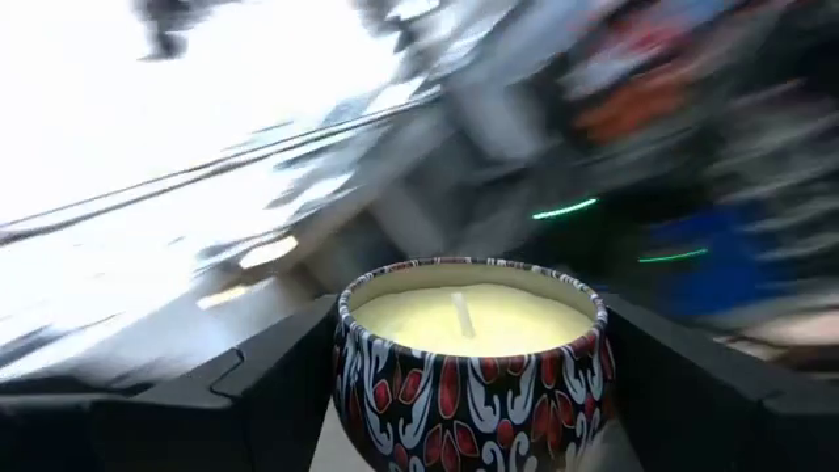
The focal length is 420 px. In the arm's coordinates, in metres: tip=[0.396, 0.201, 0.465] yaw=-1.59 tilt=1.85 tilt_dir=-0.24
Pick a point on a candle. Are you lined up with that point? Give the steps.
Candle: pixel (522, 323)
Spot straight below the gripper: (462, 310)
Offset right in the picture ≈ 0.009 m
Offset up in the picture ≈ -0.011 m
Picture right, in the arm's axes = (cos(yaw), sin(yaw)) = (cos(-1.59), sin(-1.59)) = (-0.019, -1.000)
Picture up, in the arm's axes = (-sin(yaw), cos(yaw)) = (1.000, -0.019)
Move = offset right · picture right + offset up · picture up = 0.009 · (-0.019, -1.000) + (-0.011) · (1.000, -0.019) = (-0.011, -0.009) m
Target = tip + move = (0.396, 0.201) + (-0.011, -0.009) = (0.385, 0.192) m
Distance to move = √((-0.011)² + (-0.009)²) = 0.014 m
Lined up (within 0.02 m)? 0.014 < 0.02, so yes
